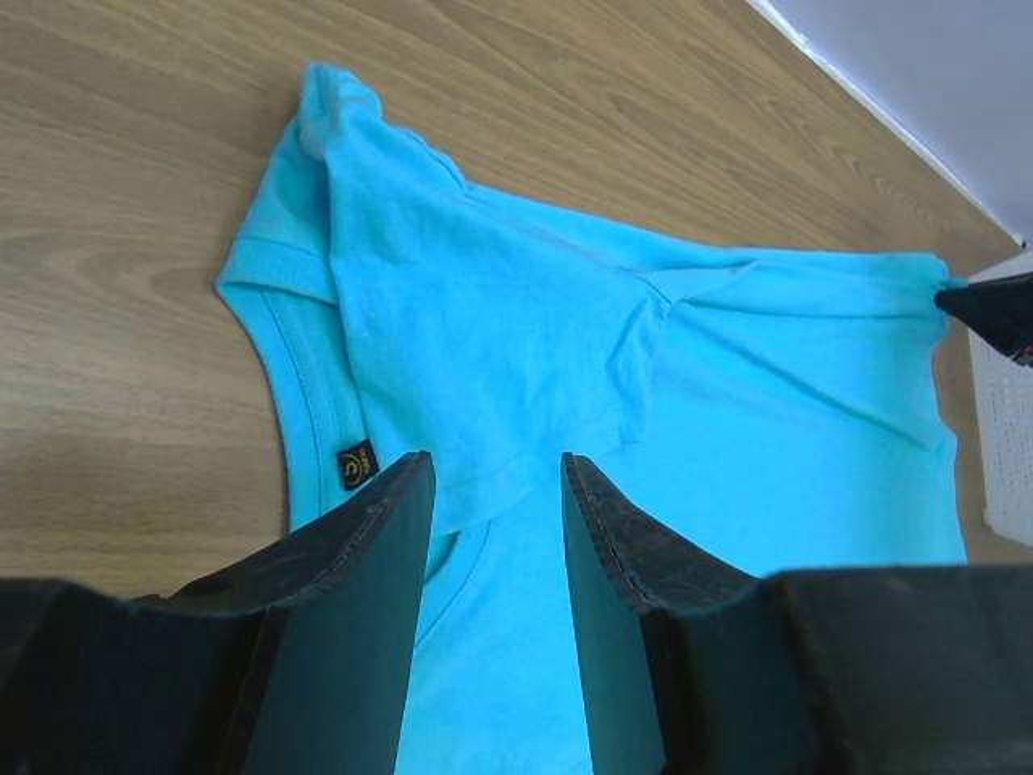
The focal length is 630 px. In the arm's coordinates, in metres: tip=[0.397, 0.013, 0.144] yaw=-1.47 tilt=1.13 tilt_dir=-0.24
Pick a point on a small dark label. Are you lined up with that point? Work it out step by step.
Small dark label: pixel (357, 460)
Spot straight below the gripper: (323, 473)
Gap right in the picture ≈ 0.013 m
Gap up in the picture ≈ 0.006 m
Picture right, in the arm's axes = (cos(yaw), sin(yaw)) = (cos(-1.47), sin(-1.47)) = (0.101, -0.995)
Picture up, in the arm's axes = (-sin(yaw), cos(yaw)) = (0.995, 0.101)
Move = gap right * picture right + gap up * picture up = 0.013 * (0.101, -0.995) + 0.006 * (0.995, 0.101) = (0.007, -0.012) m
Target = tip + move = (0.397, 0.013) + (0.007, -0.012) = (0.404, 0.001) m
Distance to move = sqrt(0.007^2 + (-0.012)^2) = 0.014 m
Lined up (within 0.02 m)? 0.014 < 0.02, so yes
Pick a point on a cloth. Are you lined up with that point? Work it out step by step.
Cloth: pixel (457, 318)
Spot straight below the gripper: (323, 473)
Gap right in the picture ≈ 0.056 m
Gap up in the picture ≈ 0.071 m
Picture right, in the arm's axes = (cos(yaw), sin(yaw)) = (cos(-1.47), sin(-1.47)) = (0.101, -0.995)
Picture up, in the arm's axes = (-sin(yaw), cos(yaw)) = (0.995, 0.101)
Move = gap right * picture right + gap up * picture up = 0.056 * (0.101, -0.995) + 0.071 * (0.995, 0.101) = (0.076, -0.049) m
Target = tip + move = (0.397, 0.013) + (0.076, -0.049) = (0.473, -0.036) m
Distance to move = sqrt(0.076^2 + (-0.049)^2) = 0.090 m
Lined up (within 0.02 m)? 0.090 >= 0.02, so no
